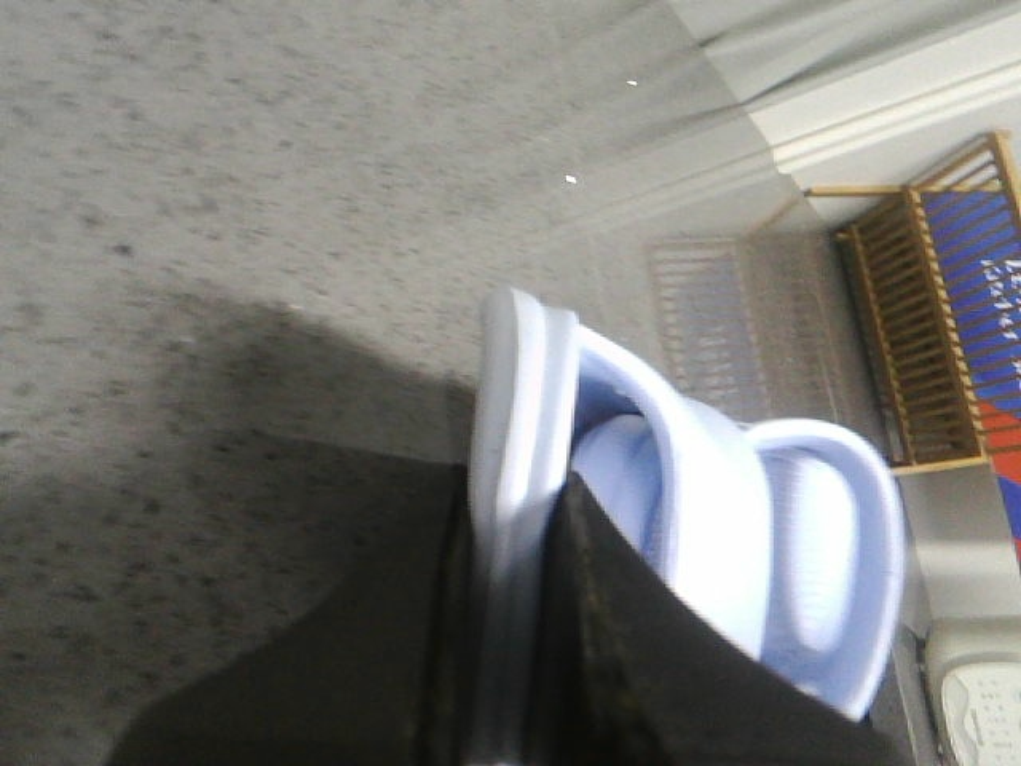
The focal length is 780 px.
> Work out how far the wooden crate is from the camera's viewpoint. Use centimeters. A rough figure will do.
Approximately 117 centimetres.
